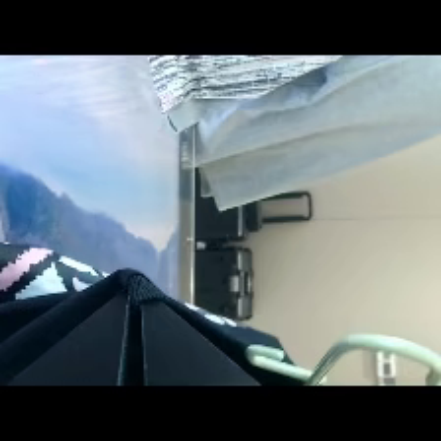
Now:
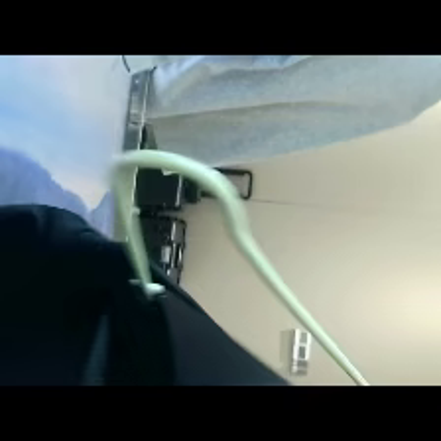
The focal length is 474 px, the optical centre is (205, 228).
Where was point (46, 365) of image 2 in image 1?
on the gripper
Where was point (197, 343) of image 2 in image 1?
on the gripper
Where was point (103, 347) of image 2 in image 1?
on the gripper
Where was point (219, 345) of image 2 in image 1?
on the gripper
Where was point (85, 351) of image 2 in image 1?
on the gripper
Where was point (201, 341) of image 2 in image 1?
on the gripper
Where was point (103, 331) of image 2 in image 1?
on the gripper
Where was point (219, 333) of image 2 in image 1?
on the gripper
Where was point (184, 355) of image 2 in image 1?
on the gripper
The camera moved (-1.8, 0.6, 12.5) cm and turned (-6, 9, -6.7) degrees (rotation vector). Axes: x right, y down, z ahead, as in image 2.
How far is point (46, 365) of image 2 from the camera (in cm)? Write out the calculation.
Match in image 1: it moves with the camera, so can't triangulate
Depth: about 10.5 cm
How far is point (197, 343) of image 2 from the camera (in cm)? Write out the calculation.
Match in image 1: it moves with the camera, so can't triangulate
Depth: about 11.7 cm
